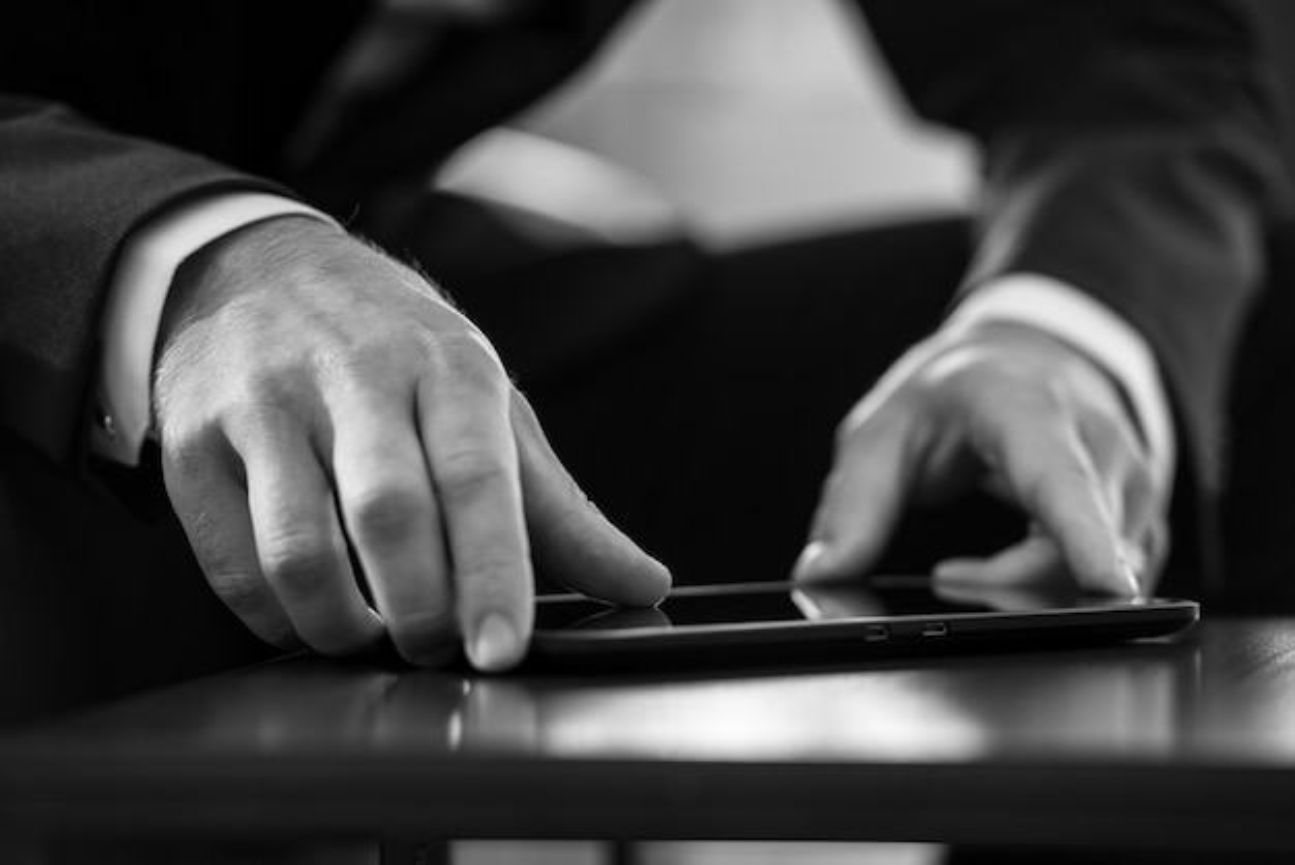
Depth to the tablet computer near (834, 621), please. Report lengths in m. 0.643
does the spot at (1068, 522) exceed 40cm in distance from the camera yes
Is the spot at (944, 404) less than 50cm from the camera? no
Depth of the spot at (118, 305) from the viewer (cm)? 76.5
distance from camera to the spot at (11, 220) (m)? 0.818
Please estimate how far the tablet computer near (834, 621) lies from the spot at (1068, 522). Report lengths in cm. 20.4
